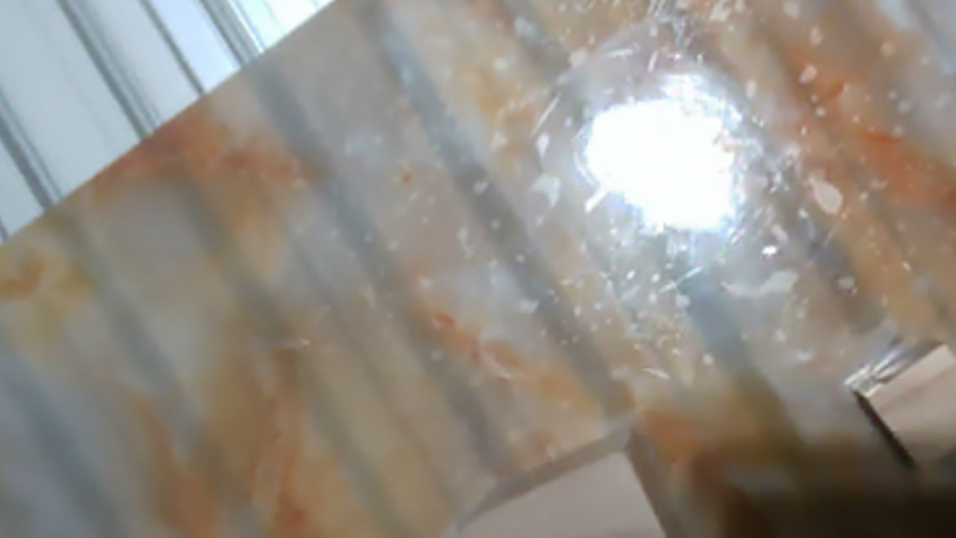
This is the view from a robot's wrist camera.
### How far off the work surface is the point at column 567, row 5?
It's 0 mm up.

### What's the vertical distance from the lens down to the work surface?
It's 412 mm up.

